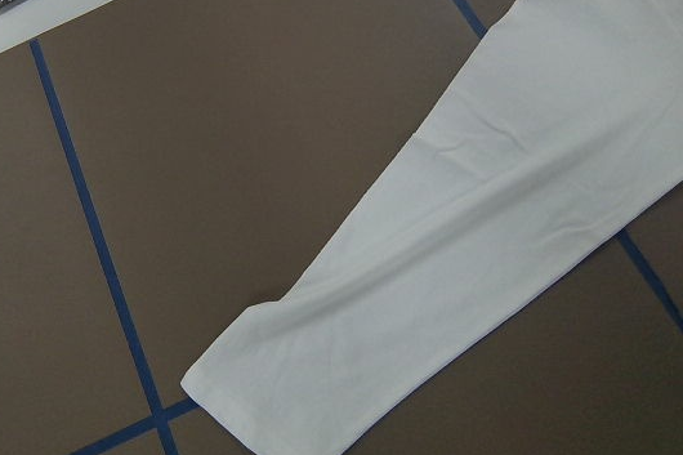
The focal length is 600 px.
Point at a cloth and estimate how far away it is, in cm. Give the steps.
Location: (552, 139)
Edges: (429, 116), (593, 249)
Apparent size = sqrt((593 - 429)**2 + (249 - 116)**2) = 211 px
True size ~ 17.2 cm
Distance from the camera = focal length * true size / apparent size = 600 * 17.2 / 211 = 48.9 cm
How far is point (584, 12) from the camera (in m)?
0.554
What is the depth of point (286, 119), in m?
0.560
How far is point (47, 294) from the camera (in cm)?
53.6
